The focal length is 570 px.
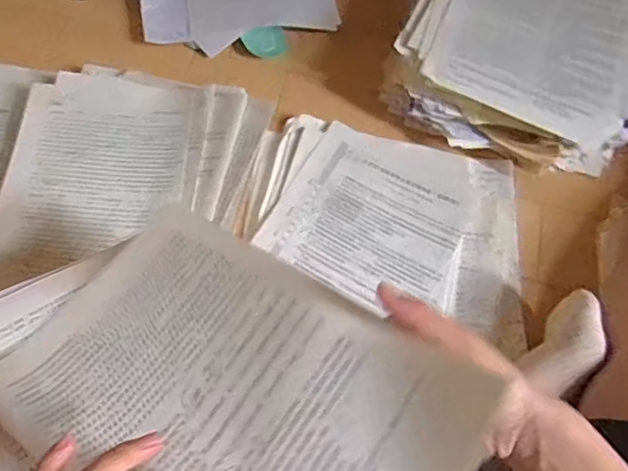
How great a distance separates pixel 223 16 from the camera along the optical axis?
0.749 meters

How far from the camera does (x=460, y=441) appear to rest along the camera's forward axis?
0.311 meters

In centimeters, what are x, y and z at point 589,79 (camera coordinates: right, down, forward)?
(29.0, -16.9, 66.1)

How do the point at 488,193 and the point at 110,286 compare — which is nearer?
the point at 110,286

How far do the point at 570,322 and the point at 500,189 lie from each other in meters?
0.182

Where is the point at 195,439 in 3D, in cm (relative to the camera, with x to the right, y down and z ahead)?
(-7.0, 11.8, 33.0)

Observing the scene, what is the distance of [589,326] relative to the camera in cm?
56.4

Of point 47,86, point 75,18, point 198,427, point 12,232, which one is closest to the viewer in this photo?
point 198,427

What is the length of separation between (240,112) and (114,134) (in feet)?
0.477

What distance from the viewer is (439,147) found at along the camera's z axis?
70.5 centimetres

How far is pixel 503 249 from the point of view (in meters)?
0.659

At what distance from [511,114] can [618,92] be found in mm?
127

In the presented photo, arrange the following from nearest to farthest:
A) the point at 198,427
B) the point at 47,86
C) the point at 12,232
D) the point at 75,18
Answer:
the point at 198,427, the point at 12,232, the point at 47,86, the point at 75,18

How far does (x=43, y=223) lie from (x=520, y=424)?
46.8cm

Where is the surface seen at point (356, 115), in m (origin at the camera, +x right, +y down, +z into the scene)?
(0.049, -0.150, 0.725)

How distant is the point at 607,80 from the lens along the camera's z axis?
2.171ft

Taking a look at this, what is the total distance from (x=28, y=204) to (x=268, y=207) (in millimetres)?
257

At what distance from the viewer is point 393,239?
640 millimetres

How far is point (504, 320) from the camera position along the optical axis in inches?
24.41

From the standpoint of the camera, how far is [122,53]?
0.711 meters

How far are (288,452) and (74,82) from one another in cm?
50.8

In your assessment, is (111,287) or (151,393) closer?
(151,393)
